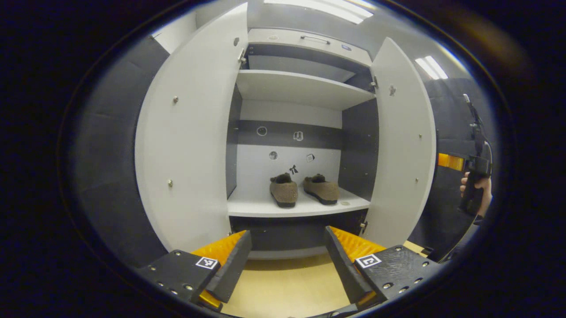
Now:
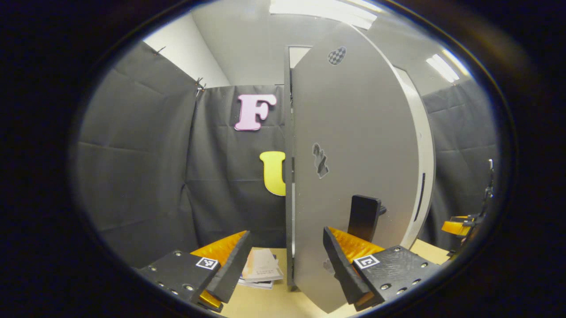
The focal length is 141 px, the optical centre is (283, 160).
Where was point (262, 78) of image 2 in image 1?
hidden
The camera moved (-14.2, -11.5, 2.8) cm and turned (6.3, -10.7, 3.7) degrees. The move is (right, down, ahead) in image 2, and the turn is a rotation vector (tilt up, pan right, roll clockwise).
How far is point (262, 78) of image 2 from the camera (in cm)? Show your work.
Match in image 1: hidden, so can't triangulate
Depth by eye: about 215.9 cm
